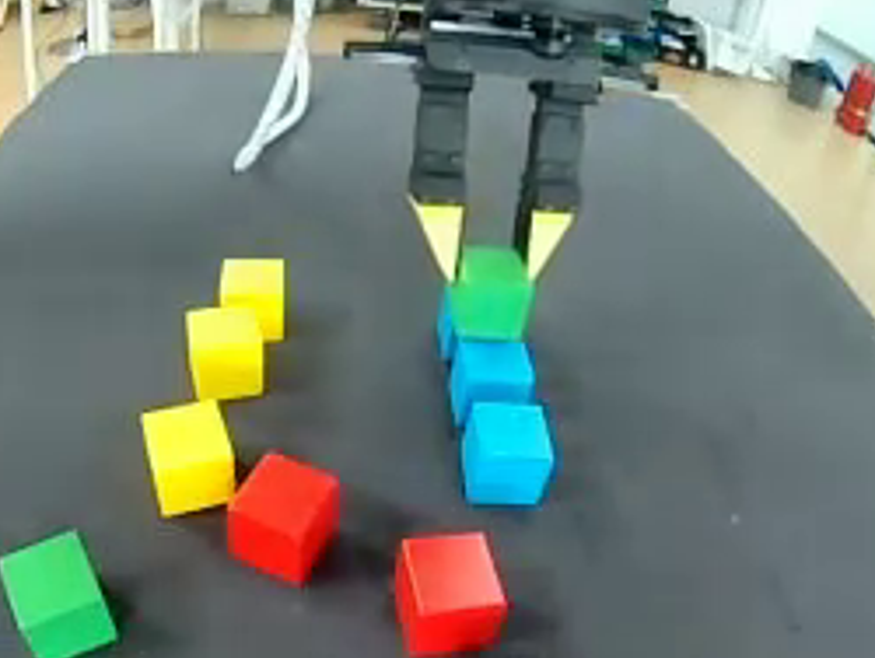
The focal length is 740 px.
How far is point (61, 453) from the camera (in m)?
0.288
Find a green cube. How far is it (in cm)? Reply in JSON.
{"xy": [54, 596], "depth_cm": 20.7}
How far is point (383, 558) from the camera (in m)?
0.277
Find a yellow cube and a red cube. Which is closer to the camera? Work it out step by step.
Yellow cube: at (187, 439), depth ≈ 26.5 cm
Red cube: at (453, 610), depth ≈ 23.1 cm
Comparison: 23.1 < 26.5
Answer: red cube
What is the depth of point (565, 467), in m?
0.325
